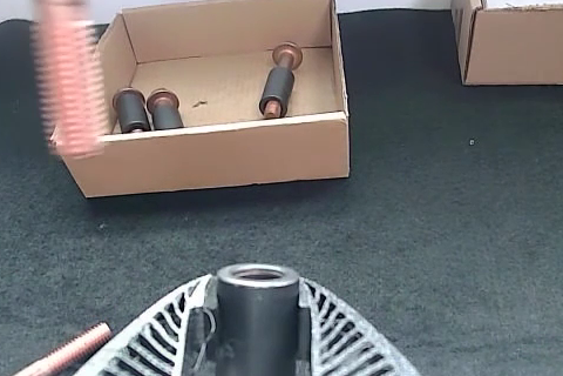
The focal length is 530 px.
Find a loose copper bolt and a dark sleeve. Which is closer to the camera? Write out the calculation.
Loose copper bolt: pixel (32, 373), depth ≈ 22.7 cm
Dark sleeve: pixel (256, 354), depth ≈ 11.5 cm
Comparison: 11.5 < 22.7
Closer to the camera: dark sleeve
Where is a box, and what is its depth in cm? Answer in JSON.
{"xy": [215, 159], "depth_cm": 28.5}
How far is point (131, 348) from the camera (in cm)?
10.1
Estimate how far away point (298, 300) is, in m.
0.119
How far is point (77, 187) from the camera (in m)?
0.330
